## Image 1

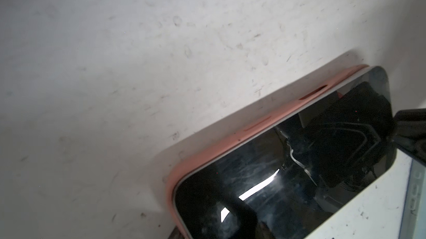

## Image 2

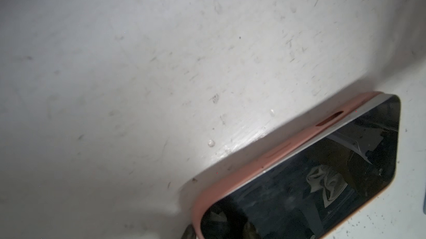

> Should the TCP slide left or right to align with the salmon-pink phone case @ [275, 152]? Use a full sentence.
Compared with the jaws, the salmon-pink phone case @ [275, 152] is off to the right.
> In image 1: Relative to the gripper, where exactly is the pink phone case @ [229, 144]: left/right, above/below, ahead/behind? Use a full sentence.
The arm brings its fingertips to the pink phone case @ [229, 144] by translating the gripper 0.6 cm to the right, 4.5 cm up and 1.1 cm forward.
